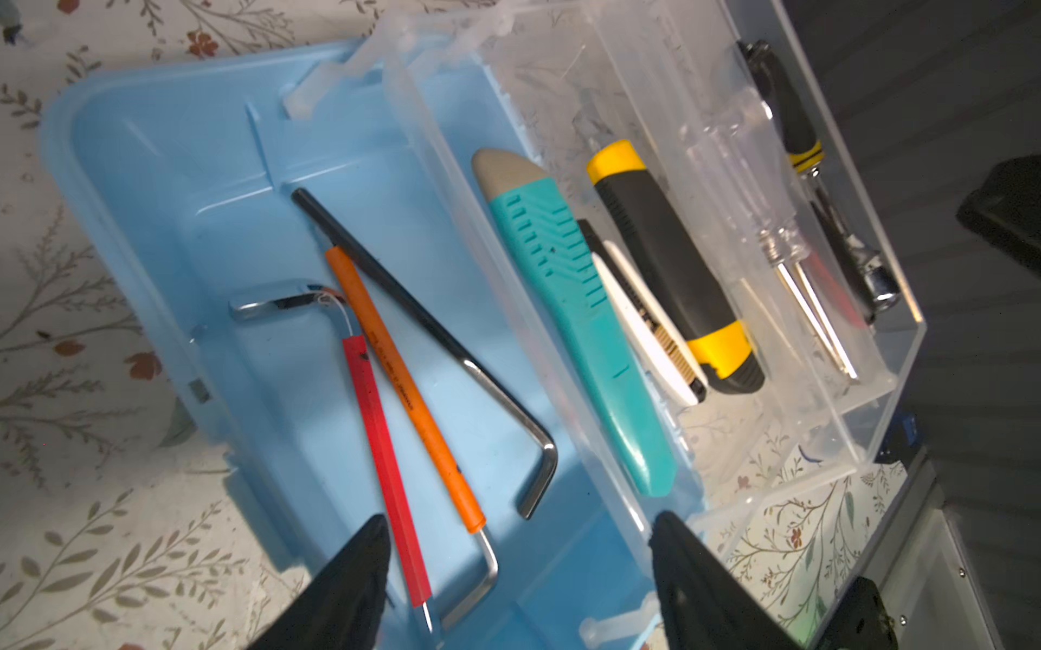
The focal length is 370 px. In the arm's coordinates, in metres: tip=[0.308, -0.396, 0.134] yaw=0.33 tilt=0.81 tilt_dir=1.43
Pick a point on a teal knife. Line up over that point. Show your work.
Teal knife: at (533, 218)
Going straight down, the gripper lands at: (424, 475)
Gap right in the image: about 0.019 m
Gap up in the image: about 0.102 m
Image right, in the arm's axes = (cos(yaw), sin(yaw)) = (cos(0.33), sin(0.33)) = (0.946, 0.324)
Image up, in the arm's axes = (-sin(yaw), cos(yaw)) = (-0.324, 0.946)
Move = gap right * image right + gap up * image up = 0.019 * (0.946, 0.324) + 0.102 * (-0.324, 0.946) = (-0.015, 0.103) m
Goal = tip + move = (0.308, -0.396) + (-0.015, 0.103) = (0.293, -0.293) m
Distance to move = sqrt((-0.015)^2 + 0.103^2) = 0.104 m
Lined up to begin with (within 0.02 m)? 0.104 >= 0.02, so no
